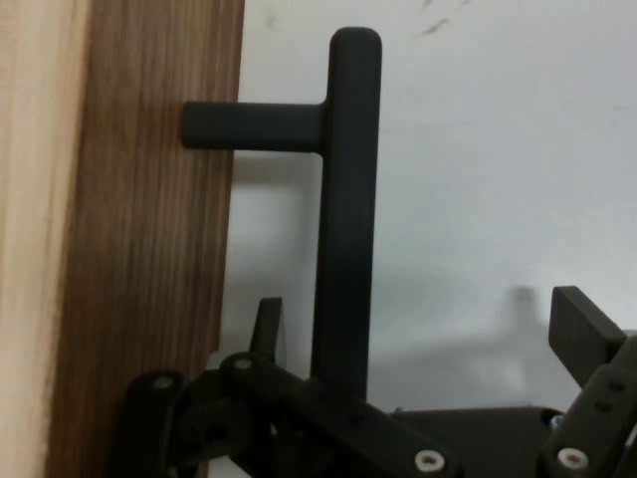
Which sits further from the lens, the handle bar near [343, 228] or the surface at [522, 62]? surface at [522, 62]
